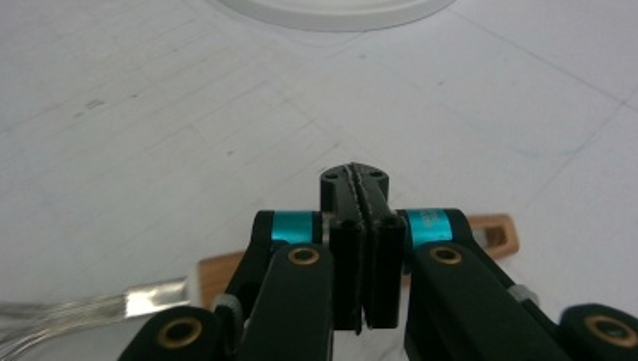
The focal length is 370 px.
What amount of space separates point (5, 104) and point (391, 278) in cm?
22.3

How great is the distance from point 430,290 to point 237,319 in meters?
0.034

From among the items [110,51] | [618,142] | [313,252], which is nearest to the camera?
[313,252]

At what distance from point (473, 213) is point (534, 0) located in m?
0.182

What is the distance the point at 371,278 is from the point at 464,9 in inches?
9.05

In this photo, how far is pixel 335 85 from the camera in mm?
201

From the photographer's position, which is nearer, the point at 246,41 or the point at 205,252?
the point at 205,252

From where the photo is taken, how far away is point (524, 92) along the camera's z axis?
0.199m

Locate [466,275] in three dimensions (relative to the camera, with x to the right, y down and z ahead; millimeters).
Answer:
(25, 16, 62)

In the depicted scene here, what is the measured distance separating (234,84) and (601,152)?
185 millimetres

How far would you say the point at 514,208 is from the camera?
0.521ft

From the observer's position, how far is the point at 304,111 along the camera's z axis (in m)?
0.190

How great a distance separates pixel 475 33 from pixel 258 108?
14.3cm

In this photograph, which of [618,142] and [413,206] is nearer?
[413,206]

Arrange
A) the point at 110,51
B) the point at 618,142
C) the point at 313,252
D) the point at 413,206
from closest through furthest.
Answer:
the point at 313,252, the point at 413,206, the point at 618,142, the point at 110,51

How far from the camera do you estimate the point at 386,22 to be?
0.229 meters

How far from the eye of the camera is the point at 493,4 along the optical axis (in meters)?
0.247

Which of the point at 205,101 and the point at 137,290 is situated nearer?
the point at 137,290

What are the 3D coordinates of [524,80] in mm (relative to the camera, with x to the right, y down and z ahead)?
(113, -55, 205)

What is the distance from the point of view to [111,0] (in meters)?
0.248

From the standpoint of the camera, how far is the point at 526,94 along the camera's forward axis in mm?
198

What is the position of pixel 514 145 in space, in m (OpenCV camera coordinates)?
(0.093, -0.017, 0.178)

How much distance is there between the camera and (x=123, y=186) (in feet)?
0.537
